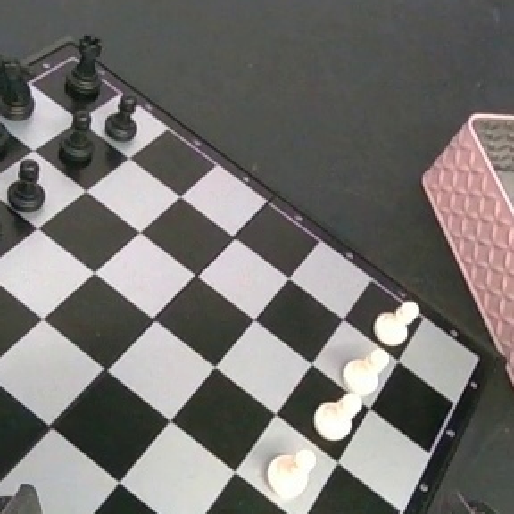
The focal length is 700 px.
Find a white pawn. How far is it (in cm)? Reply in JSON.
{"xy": [391, 325], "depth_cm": 32.2}
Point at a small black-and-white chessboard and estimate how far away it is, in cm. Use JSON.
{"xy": [154, 331], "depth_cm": 28.9}
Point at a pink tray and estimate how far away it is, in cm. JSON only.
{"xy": [495, 202], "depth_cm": 36.3}
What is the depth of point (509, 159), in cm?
43.8
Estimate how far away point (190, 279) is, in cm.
30.9
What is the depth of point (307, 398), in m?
0.29
